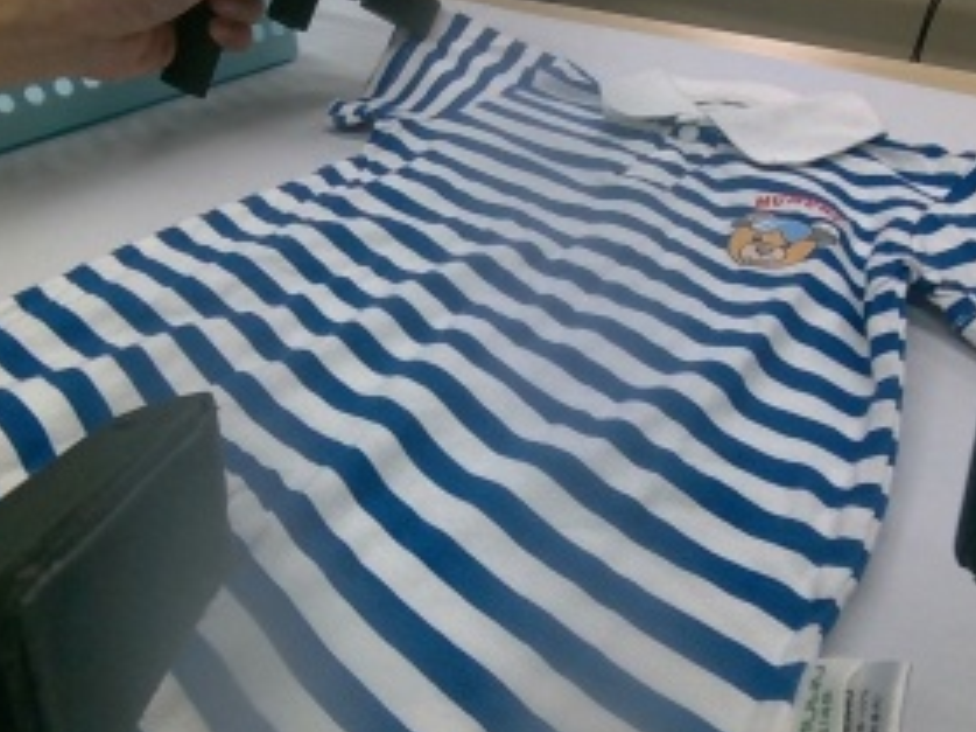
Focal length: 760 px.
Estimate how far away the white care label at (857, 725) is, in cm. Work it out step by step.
Actual size ≈ 1.7 cm
Edge pixels: (798, 720), (899, 730)
Apparent size = sqrt((899 - 798)^2 + (730 - 720)^2) = 101 px
Distance = focal length * actual size / apparent size = 760 * 1.7 / 101 = 12.8 cm
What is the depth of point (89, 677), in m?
0.06
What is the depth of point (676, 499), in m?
0.19
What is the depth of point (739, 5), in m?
1.48
